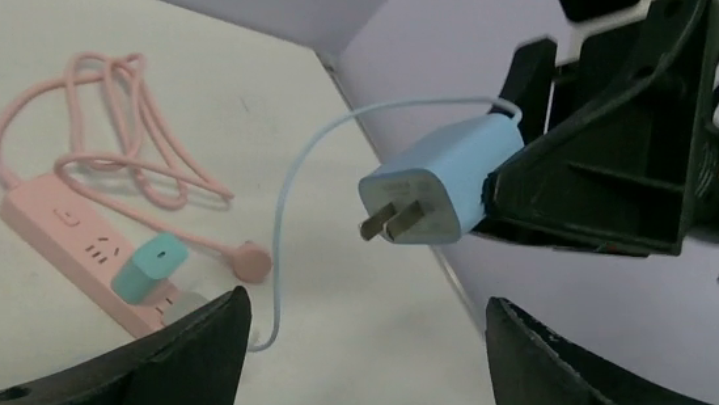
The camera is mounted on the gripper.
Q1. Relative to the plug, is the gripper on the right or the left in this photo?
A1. left

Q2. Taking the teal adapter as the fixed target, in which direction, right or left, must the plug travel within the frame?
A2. left

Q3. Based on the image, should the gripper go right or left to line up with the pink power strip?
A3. left

